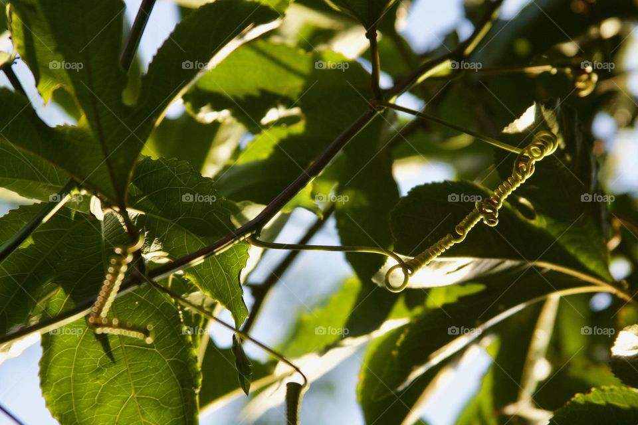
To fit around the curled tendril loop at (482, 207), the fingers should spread 9 mm.
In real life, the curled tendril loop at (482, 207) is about 67 mm long.
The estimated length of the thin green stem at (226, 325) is 60 mm.
